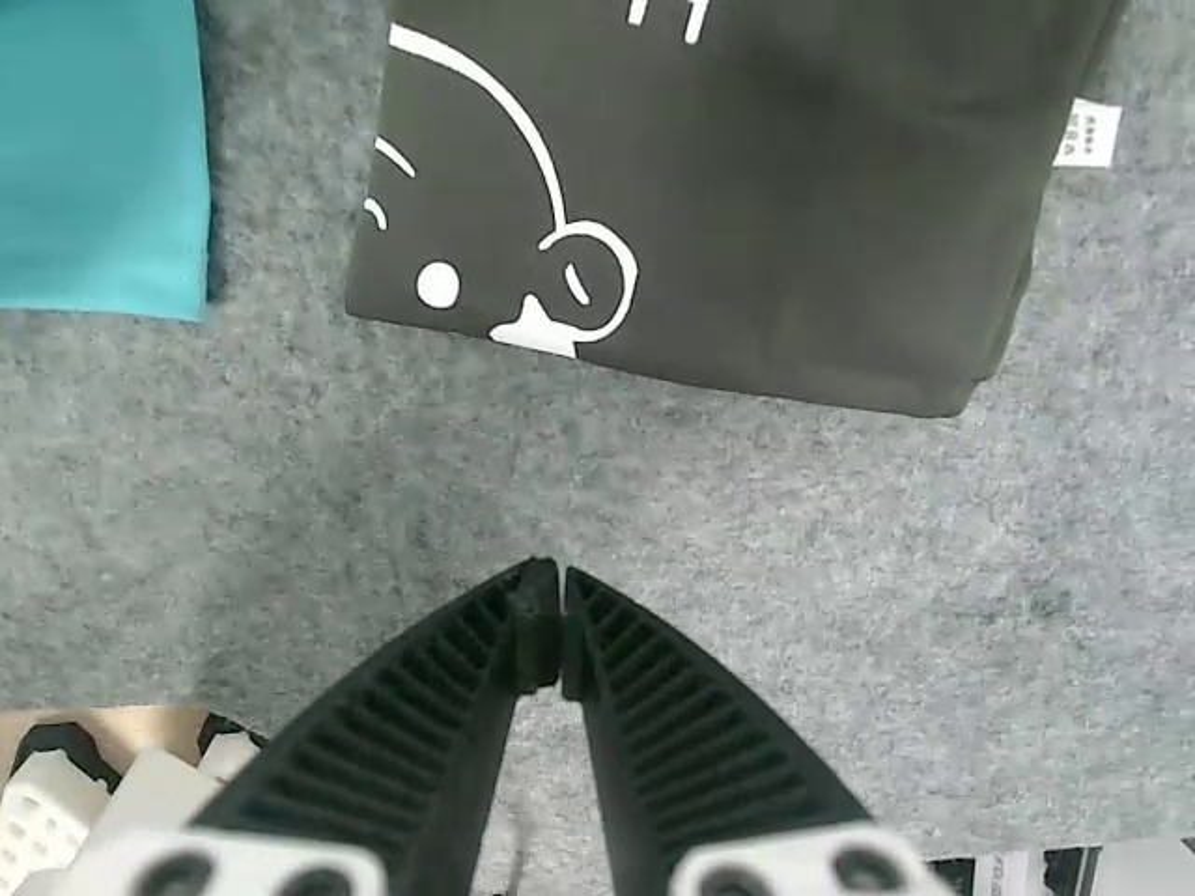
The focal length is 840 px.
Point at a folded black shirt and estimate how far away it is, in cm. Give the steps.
Location: (747, 189)
Endpoints: (378, 130), (1038, 210)
Size in the image = sqrt((1038 - 378)^2 + (210 - 130)^2) = 665 px
Physical size ≈ 15.3 cm
Depth = focal length * physical size / size in the image = 840 * 15.3 / 665 = 19.3 cm
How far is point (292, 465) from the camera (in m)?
0.234
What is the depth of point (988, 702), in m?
0.279
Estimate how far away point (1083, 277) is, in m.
0.233
